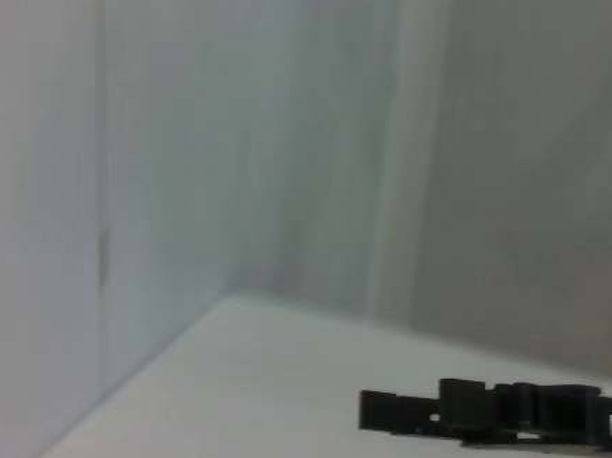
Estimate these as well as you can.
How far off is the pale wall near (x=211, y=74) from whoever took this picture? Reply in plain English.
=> About 0.721 meters.
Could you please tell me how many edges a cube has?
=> Twelve edges
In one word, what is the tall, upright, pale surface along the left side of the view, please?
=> Wall
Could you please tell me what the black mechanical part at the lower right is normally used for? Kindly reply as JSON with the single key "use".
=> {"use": "gripping and holding objects"}
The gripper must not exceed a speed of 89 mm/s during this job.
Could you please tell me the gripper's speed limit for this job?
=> The gripper's speed limit for this job is 89 mm/s.
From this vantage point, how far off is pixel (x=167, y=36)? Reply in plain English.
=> 0.643 meters.
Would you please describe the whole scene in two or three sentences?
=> The view shows a plain, empty corner where pale upright surfaces meet a flat, whitish surface below. The right side of the background is a darker grey, and the picture is rather blurry. A black gripper part reaches in at the lower right and isn't holding anything that can be seen.
